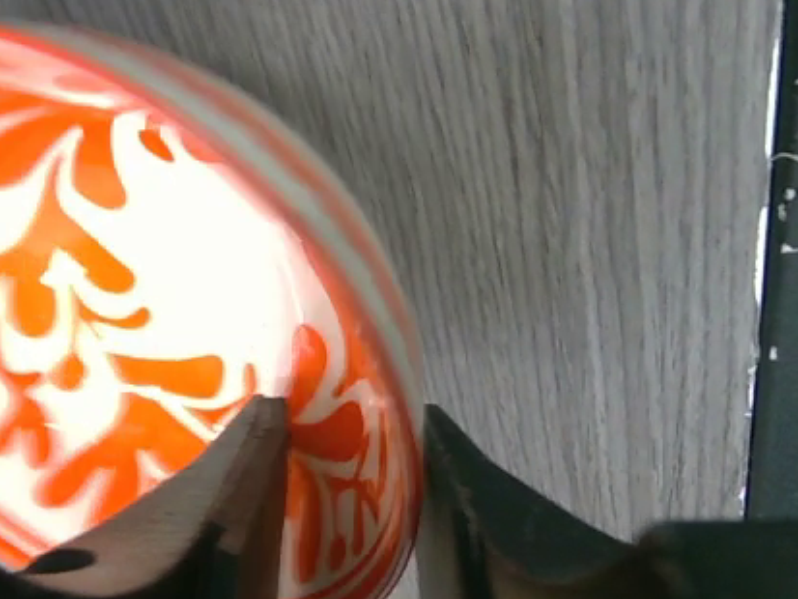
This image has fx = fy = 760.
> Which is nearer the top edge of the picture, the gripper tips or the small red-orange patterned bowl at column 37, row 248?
the small red-orange patterned bowl at column 37, row 248
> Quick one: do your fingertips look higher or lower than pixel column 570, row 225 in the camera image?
lower
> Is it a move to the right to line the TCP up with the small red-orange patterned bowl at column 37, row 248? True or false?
false
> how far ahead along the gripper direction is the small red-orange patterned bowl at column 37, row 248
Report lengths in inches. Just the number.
1.0
